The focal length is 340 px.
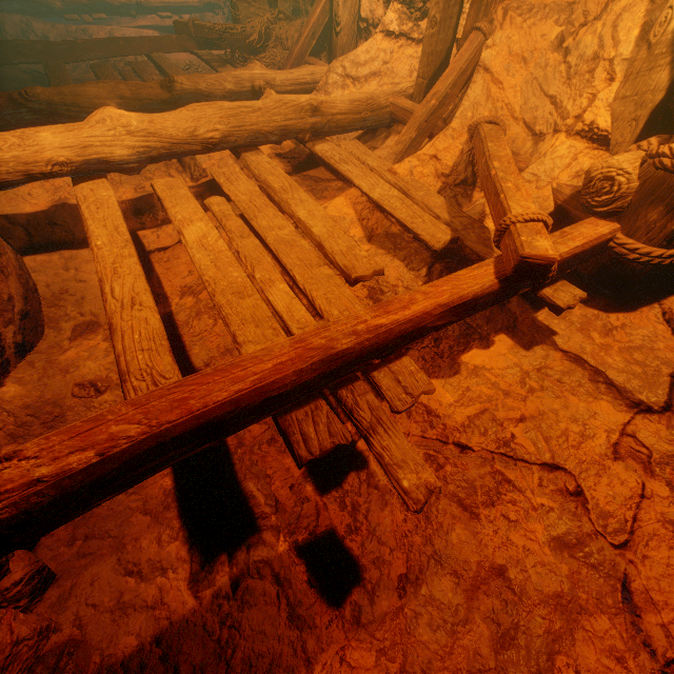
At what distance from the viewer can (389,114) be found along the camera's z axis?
12.0ft

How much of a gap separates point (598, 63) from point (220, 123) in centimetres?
286

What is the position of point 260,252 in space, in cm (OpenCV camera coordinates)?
(-51, -56, 223)

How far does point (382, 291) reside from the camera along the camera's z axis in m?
2.53

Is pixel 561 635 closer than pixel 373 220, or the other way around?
pixel 561 635

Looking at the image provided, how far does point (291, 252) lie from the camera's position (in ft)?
7.35

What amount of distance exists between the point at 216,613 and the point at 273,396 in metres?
0.99

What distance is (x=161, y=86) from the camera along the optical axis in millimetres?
3416

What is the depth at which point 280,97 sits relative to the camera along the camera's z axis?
3105mm

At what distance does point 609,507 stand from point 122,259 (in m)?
2.99

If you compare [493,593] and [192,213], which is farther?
[192,213]

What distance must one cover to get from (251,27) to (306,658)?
6.61 m

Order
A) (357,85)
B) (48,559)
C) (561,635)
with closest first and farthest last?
(561,635), (48,559), (357,85)

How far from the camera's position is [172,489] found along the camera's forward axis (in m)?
1.92

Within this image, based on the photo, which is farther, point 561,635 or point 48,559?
point 48,559

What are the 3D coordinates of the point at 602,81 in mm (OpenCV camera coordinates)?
(1815, -1744, 2301)

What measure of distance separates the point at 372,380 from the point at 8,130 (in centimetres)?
401

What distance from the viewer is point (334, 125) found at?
3416 millimetres

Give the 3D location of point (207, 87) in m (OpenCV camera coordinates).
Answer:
(-1.37, -2.65, 3.58)

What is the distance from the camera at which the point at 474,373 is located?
222cm

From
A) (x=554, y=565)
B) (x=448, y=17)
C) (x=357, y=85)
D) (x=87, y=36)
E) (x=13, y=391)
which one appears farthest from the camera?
(x=87, y=36)

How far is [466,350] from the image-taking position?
7.69ft

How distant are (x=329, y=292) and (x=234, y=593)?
1552 millimetres
